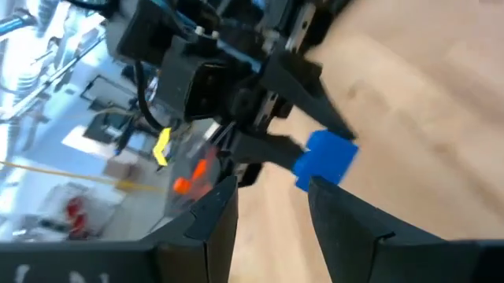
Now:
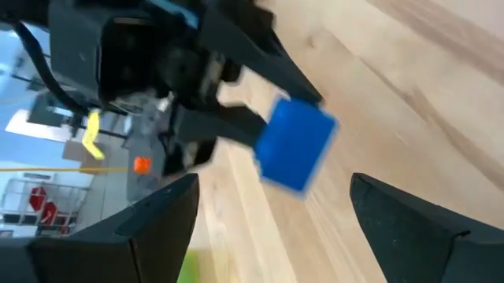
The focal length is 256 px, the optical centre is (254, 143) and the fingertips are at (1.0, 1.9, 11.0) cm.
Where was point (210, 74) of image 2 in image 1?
[265, 109]
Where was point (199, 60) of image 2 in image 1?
[258, 97]
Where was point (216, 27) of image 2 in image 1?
[275, 73]
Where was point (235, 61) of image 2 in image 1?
[287, 101]
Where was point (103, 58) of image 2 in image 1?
[191, 90]
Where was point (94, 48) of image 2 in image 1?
[188, 82]
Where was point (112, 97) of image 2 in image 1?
[190, 119]
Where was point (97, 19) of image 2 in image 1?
[193, 63]
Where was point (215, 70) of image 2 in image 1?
[269, 106]
